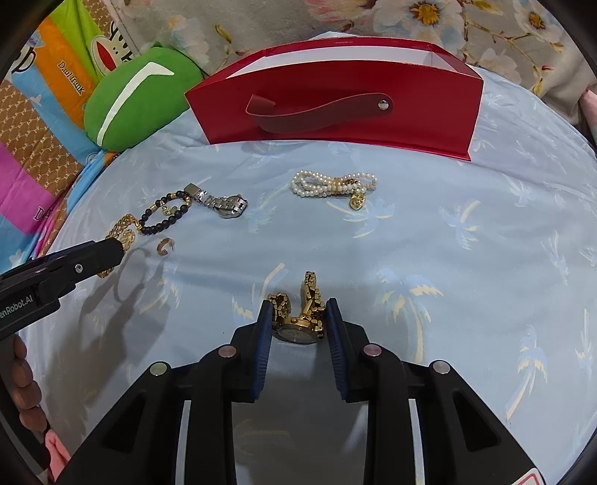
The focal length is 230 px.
<question>Depth comparison between the spot at (330, 401) and the spot at (236, 132): which is farther? Tell me briefly.</question>
<answer>The spot at (236, 132), I'd say.</answer>
<question>Depth comparison between the spot at (372, 225) and the spot at (166, 87): which is farther? Tell me briefly.</question>
<answer>The spot at (166, 87), I'd say.</answer>
<question>Depth comparison between the spot at (181, 277) and the spot at (473, 293): which is farther? Tell me briefly.</question>
<answer>The spot at (181, 277), I'd say.</answer>
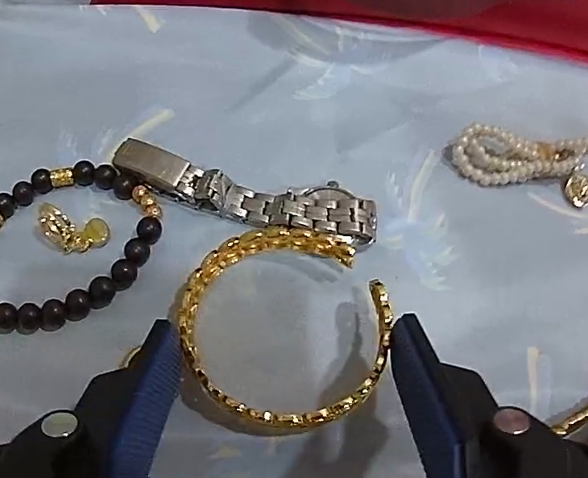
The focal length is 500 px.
<question>Depth comparison between the spot at (429, 413) and the spot at (482, 247): which is farther? Tell me briefly.</question>
<answer>The spot at (482, 247), I'd say.</answer>
<question>Depth comparison between the spot at (447, 143) and the spot at (457, 307): which is farther? Tell me briefly.</question>
<answer>The spot at (447, 143), I'd say.</answer>
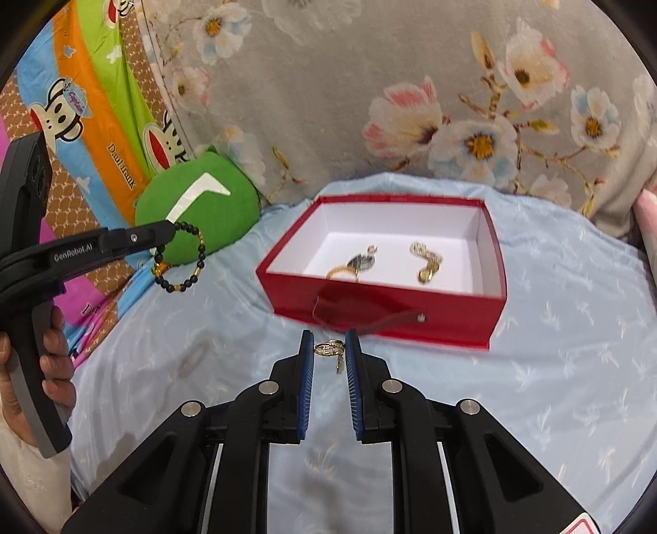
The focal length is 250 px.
<question>Depth comparison between the spot at (140, 244) and the spot at (207, 113): which is farther? Tell me briefly.</question>
<answer>The spot at (207, 113), I'd say.</answer>
<question>Depth comparison between the spot at (278, 211) and the spot at (348, 189): which is farther? Tell me briefly.</question>
<answer>The spot at (278, 211), I'd say.</answer>
